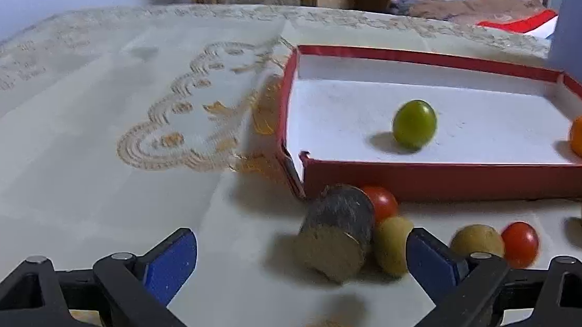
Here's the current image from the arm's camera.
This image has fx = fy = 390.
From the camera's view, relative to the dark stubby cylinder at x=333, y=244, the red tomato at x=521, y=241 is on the right.
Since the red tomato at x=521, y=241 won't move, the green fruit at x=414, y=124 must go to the right in the image to meet it.
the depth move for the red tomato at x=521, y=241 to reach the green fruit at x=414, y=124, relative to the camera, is farther
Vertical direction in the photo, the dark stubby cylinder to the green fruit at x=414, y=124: up.
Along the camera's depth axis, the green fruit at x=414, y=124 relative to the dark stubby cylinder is farther.
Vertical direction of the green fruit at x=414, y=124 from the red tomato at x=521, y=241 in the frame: up
